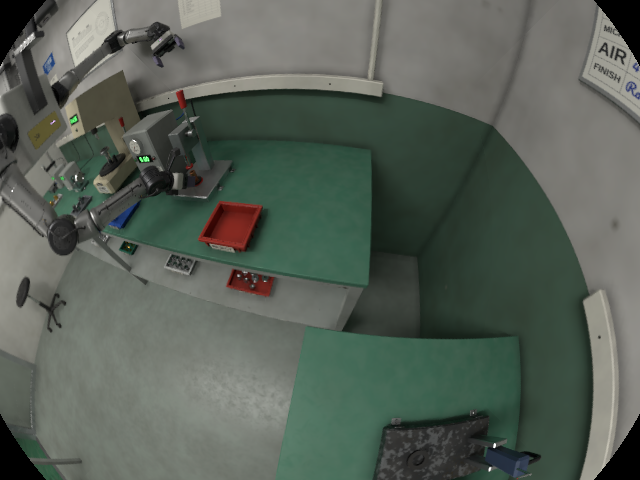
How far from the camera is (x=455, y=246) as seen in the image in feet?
3.28

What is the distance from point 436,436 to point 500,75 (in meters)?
1.19

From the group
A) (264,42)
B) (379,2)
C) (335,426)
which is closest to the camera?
(335,426)

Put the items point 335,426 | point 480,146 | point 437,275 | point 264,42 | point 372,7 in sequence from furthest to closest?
point 437,275 → point 480,146 → point 264,42 → point 372,7 → point 335,426

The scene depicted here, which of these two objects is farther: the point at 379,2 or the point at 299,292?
the point at 299,292

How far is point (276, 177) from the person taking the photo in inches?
31.36

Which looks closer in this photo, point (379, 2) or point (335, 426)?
point (335, 426)

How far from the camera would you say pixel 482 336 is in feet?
2.06

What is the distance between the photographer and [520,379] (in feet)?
1.17

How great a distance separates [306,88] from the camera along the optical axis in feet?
2.33

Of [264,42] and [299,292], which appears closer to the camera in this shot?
[264,42]

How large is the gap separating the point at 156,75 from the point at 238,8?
563 mm

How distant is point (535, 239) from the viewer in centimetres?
44.8

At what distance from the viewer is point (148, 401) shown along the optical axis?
33.51 inches

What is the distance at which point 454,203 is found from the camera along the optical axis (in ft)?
3.46

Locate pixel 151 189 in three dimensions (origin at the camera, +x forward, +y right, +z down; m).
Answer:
(0.493, -0.488, -0.146)

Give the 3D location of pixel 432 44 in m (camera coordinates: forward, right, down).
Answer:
(0.490, 0.405, -0.704)

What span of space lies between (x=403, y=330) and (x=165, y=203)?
1454 millimetres

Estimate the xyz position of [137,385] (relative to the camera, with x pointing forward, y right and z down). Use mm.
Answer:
(897, -1261, 1006)

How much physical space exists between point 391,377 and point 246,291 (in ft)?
2.96

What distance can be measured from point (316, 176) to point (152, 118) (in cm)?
71.5

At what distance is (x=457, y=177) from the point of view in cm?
93.9

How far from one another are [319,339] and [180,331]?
1237 millimetres
